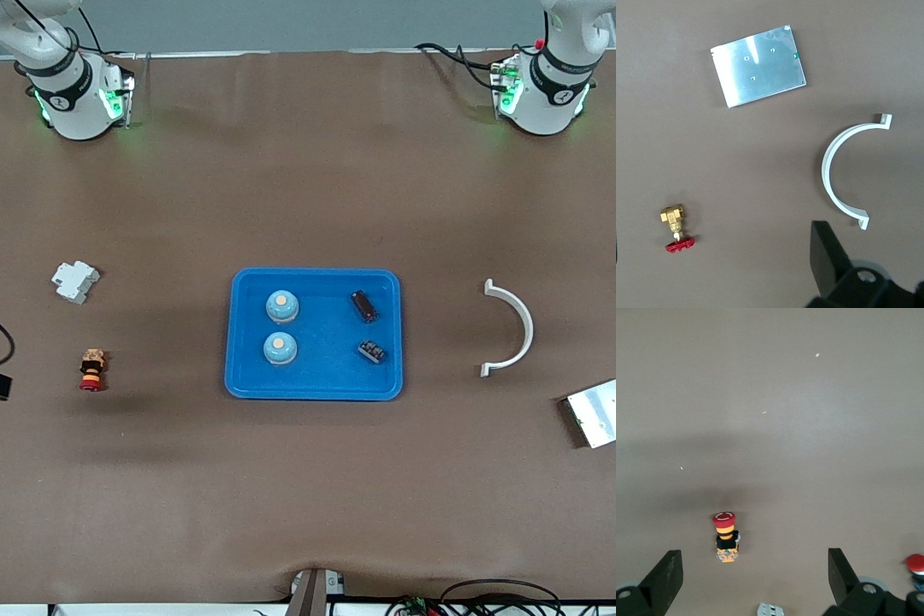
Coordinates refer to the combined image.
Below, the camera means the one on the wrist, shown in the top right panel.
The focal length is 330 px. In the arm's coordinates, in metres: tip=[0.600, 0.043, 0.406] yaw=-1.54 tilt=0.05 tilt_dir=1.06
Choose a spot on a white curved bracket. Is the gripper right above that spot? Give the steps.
White curved bracket: pixel (827, 168)
Going straight down, the gripper lands at: (738, 134)
Offset right in the image ≈ 0.146 m
Offset up in the image ≈ -0.057 m
Image right, in the arm's axes = (cos(yaw), sin(yaw)) = (cos(-1.54), sin(-1.54)) = (0.031, -1.000)
Image up, in the arm's axes = (-sin(yaw), cos(yaw)) = (1.000, 0.031)
Move = offset right * image right + offset up * image up = 0.146 * (0.031, -1.000) + (-0.057) * (1.000, 0.031) = (-0.052, -0.148) m
New position = tip + move = (0.600, 0.043) + (-0.052, -0.148) = (0.548, -0.105) m
Distance to move = sqrt((-0.052)^2 + (-0.148)^2) = 0.157 m
Lined up (within 0.02 m)? 0.157 >= 0.02, so no
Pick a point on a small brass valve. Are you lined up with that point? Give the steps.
Small brass valve: pixel (675, 219)
Going straight down, the gripper lands at: (738, 134)
Offset right in the image ≈ -0.113 m
Offset up in the image ≈ -0.145 m
Image right, in the arm's axes = (cos(yaw), sin(yaw)) = (cos(-1.54), sin(-1.54)) = (0.031, -1.000)
Image up, in the arm's axes = (-sin(yaw), cos(yaw)) = (1.000, 0.031)
Move = offset right * image right + offset up * image up = -0.113 * (0.031, -1.000) + (-0.145) * (1.000, 0.031) = (-0.149, 0.109) m
New position = tip + move = (0.600, 0.043) + (-0.149, 0.109) = (0.451, 0.152) m
Distance to move = sqrt((-0.149)^2 + 0.109^2) = 0.185 m
Lined up (within 0.02 m)? 0.185 >= 0.02, so no
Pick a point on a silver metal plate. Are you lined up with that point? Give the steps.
Silver metal plate: pixel (758, 64)
Going straight down, the gripper lands at: (738, 134)
Offset right in the image ≈ 0.036 m
Offset up in the image ≈ 0.116 m
Image right, in the arm's axes = (cos(yaw), sin(yaw)) = (cos(-1.54), sin(-1.54)) = (0.031, -1.000)
Image up, in the arm's axes = (-sin(yaw), cos(yaw)) = (1.000, 0.031)
Move = offset right * image right + offset up * image up = 0.036 * (0.031, -1.000) + 0.116 * (1.000, 0.031) = (0.117, -0.032) m
New position = tip + move = (0.600, 0.043) + (0.117, -0.032) = (0.717, 0.011) m
Distance to move = sqrt(0.117^2 + (-0.032)^2) = 0.121 m
Lined up (within 0.02 m)? 0.121 >= 0.02, so no
